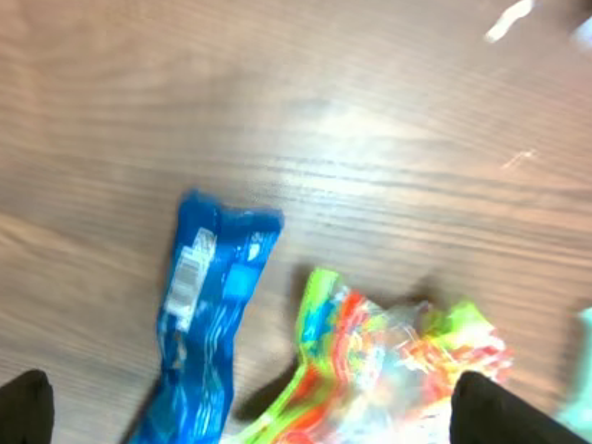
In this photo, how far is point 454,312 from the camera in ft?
0.842

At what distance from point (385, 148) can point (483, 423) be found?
222 millimetres

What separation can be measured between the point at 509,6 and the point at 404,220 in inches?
5.47

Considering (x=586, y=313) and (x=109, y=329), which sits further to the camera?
(x=586, y=313)

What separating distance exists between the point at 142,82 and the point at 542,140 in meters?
0.241

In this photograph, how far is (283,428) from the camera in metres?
0.252

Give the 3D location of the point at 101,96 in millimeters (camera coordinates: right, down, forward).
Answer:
(-113, -73, 262)

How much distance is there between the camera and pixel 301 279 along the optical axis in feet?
0.939

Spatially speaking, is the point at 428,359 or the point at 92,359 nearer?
the point at 428,359

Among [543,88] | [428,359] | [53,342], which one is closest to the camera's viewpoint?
[428,359]

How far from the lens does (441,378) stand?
249mm

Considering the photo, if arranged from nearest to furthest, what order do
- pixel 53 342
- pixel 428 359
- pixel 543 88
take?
pixel 428 359 → pixel 53 342 → pixel 543 88

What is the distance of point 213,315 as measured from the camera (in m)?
0.254

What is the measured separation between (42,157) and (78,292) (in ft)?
0.272

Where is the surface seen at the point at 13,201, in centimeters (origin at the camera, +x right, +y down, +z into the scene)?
(-16.7, -1.2, 25.9)

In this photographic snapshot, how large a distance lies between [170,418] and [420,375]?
136 millimetres

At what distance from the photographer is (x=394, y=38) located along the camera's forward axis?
28.2 cm

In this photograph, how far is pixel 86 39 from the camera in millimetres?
258

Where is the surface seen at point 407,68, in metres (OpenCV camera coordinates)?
(0.064, -0.090, 0.284)

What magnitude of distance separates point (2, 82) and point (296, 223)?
190mm

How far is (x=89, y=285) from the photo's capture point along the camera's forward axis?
0.883ft

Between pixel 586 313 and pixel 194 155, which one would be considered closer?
pixel 194 155

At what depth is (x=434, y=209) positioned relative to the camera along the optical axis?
29.4cm
